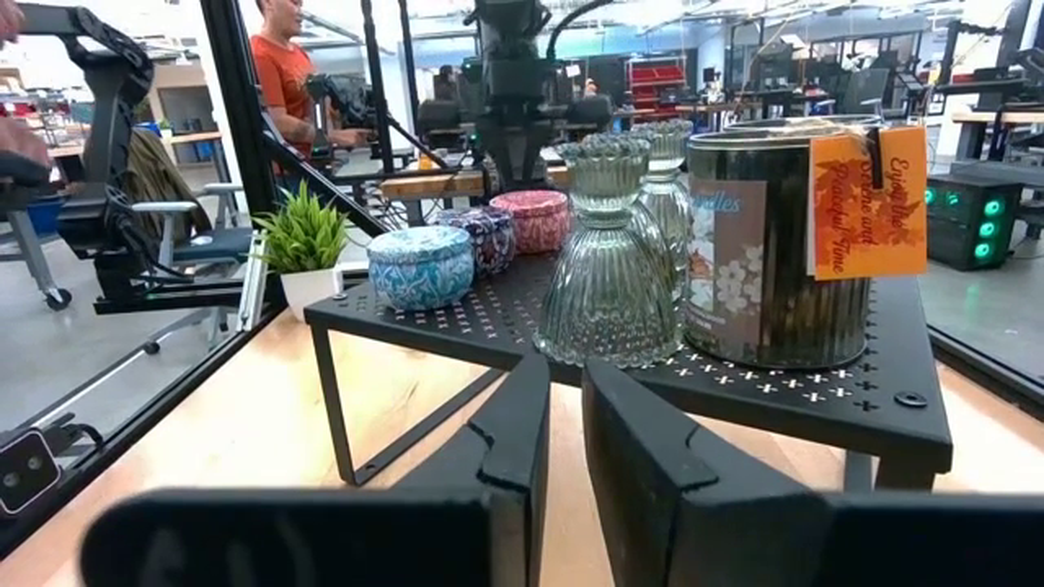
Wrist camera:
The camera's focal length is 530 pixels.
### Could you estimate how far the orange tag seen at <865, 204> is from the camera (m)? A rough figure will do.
Approximately 0.18 meters

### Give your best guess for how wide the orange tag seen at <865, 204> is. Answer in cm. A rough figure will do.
Approximately 4 centimeters

